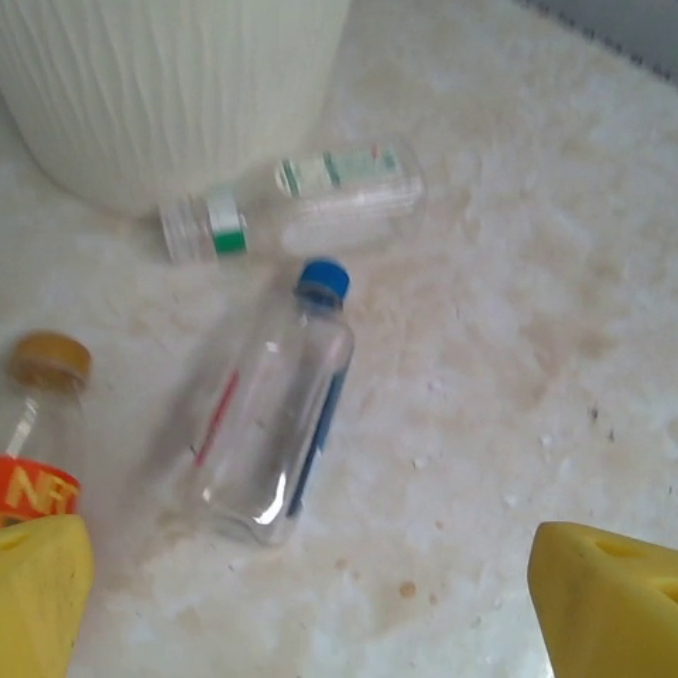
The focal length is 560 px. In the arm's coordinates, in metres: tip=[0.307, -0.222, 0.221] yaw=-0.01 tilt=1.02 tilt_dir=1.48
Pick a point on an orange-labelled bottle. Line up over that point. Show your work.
Orange-labelled bottle: pixel (16, 472)
Going straight down, the gripper lands at: (251, 637)
Offset right in the picture ≈ -0.106 m
Offset up in the picture ≈ 0.056 m
Picture right, in the arm's axes = (cos(yaw), sin(yaw)) = (cos(-0.01), sin(-0.01)) = (1.000, -0.010)
Picture up, in the arm's axes = (-sin(yaw), cos(yaw)) = (0.010, 1.000)
Move = offset right × picture right + offset up × picture up = -0.106 × (1.000, -0.010) + 0.056 × (0.010, 1.000) = (-0.105, 0.057) m
Goal = tip + move = (0.307, -0.222) + (-0.105, 0.057) = (0.202, -0.165) m
Length of the move = √((-0.105)² + 0.057²) = 0.119 m
Lined up to begin with (within 0.02 m)? 0.119 ≥ 0.02, so no
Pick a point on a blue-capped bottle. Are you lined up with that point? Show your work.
Blue-capped bottle: pixel (257, 448)
Going straight down, the gripper lands at: (251, 637)
Offset right in the picture ≈ -0.003 m
Offset up in the picture ≈ 0.093 m
Picture right, in the arm's axes = (cos(yaw), sin(yaw)) = (cos(-0.01), sin(-0.01)) = (1.000, -0.010)
Picture up, in the arm's axes = (-sin(yaw), cos(yaw)) = (0.010, 1.000)
Move = offset right × picture right + offset up × picture up = -0.003 × (1.000, -0.010) + 0.093 × (0.010, 1.000) = (-0.002, 0.093) m
Goal = tip + move = (0.307, -0.222) + (-0.002, 0.093) = (0.305, -0.129) m
Length of the move = √((-0.002)² + 0.093²) = 0.093 m
Lined up (within 0.02 m)? 0.093 ≥ 0.02, so no
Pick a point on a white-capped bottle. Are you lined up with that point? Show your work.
White-capped bottle: pixel (342, 198)
Going straight down, the gripper lands at: (251, 637)
Offset right in the picture ≈ 0.038 m
Offset up in the picture ≈ 0.234 m
Picture right, in the arm's axes = (cos(yaw), sin(yaw)) = (cos(-0.01), sin(-0.01)) = (1.000, -0.010)
Picture up, in the arm's axes = (-sin(yaw), cos(yaw)) = (0.010, 1.000)
Move = offset right × picture right + offset up × picture up = 0.038 × (1.000, -0.010) + 0.234 × (0.010, 1.000) = (0.040, 0.234) m
Goal = tip + move = (0.307, -0.222) + (0.040, 0.234) = (0.347, 0.012) m
Length of the move = √(0.040² + 0.234²) = 0.237 m
Lined up (within 0.02 m)? 0.237 ≥ 0.02, so no
